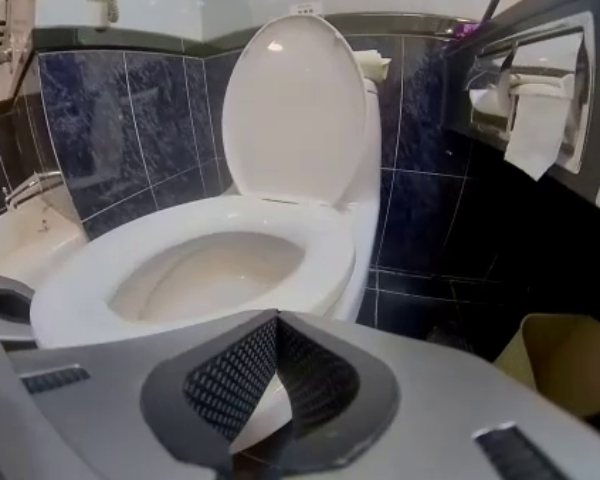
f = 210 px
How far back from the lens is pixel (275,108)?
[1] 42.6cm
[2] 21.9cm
1
